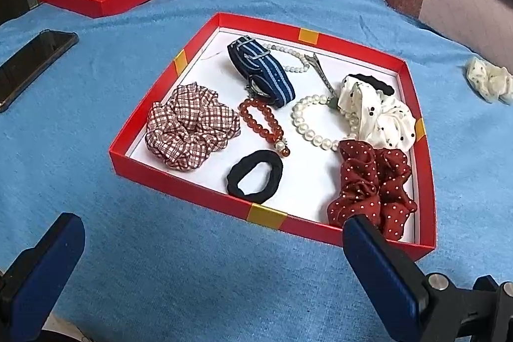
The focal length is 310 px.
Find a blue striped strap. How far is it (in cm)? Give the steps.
Pixel: (262, 71)
Edges: (238, 38), (286, 104)
Size in pixels = sqrt((286 - 238)^2 + (104 - 38)^2) = 82 px
Physical size: about 7.9 cm
Distance = focal length * physical size / size in pixels = 310 * 7.9 / 82 = 29.9 cm
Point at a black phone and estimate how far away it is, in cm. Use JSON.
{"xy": [26, 71], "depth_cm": 32.3}
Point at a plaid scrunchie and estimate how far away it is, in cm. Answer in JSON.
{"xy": [190, 125], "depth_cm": 24.0}
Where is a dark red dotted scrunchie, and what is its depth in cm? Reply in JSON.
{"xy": [371, 182], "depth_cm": 20.8}
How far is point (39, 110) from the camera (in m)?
0.29
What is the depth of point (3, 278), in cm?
6.2
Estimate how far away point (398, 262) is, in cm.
7.1
